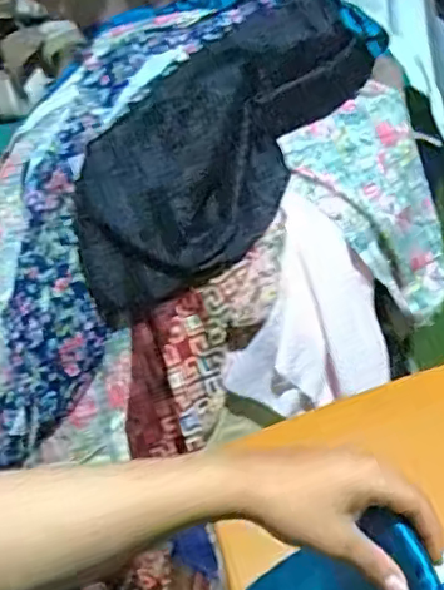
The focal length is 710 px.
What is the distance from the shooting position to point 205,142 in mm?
822

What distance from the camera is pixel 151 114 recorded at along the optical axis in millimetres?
820

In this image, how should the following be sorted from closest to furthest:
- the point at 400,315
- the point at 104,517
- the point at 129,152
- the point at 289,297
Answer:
the point at 104,517
the point at 129,152
the point at 289,297
the point at 400,315

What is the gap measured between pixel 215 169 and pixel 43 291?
247 millimetres

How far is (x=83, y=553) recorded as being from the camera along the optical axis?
0.416m

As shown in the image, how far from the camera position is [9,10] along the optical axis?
1310 mm

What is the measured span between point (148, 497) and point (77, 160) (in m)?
0.493

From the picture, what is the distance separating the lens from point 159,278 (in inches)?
33.11

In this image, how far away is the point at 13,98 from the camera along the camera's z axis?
1.196 m

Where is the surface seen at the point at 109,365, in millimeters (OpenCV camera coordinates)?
(-140, 87, 902)

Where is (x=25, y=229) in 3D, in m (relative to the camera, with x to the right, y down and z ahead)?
(-0.241, -0.081, 0.872)

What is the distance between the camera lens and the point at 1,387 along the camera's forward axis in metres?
0.916

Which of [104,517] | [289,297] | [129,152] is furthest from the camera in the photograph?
[289,297]

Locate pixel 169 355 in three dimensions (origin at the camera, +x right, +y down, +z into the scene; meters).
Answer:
(-0.063, 0.072, 0.874)

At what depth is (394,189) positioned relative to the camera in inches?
37.19

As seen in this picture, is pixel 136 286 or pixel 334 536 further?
pixel 136 286

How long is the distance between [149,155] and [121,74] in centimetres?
13.1

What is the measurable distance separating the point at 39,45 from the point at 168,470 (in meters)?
1.076

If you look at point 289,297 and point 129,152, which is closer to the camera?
point 129,152

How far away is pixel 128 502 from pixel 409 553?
169mm

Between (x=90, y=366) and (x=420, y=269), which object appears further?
(x=420, y=269)

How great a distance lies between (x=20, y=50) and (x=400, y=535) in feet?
3.697

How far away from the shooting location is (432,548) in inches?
17.53
